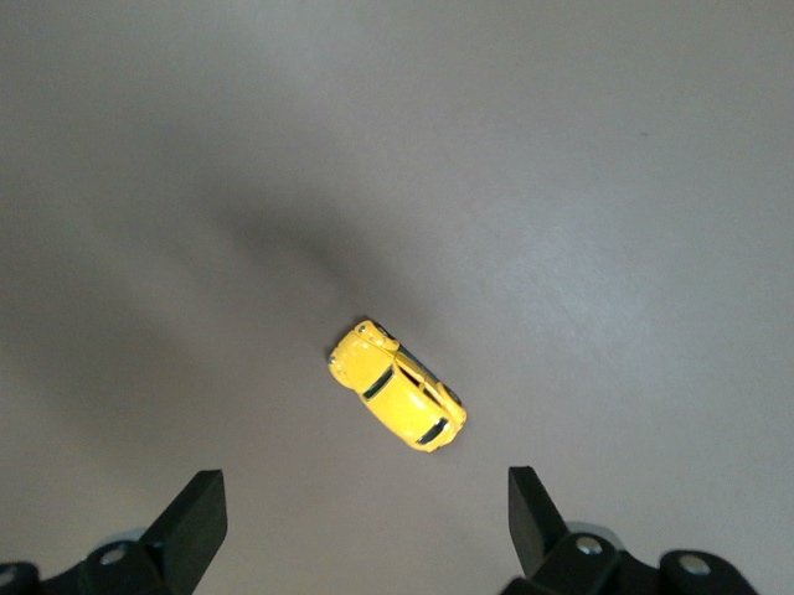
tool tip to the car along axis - 14.6 centimetres.
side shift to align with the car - Right: 1.1 centimetres.
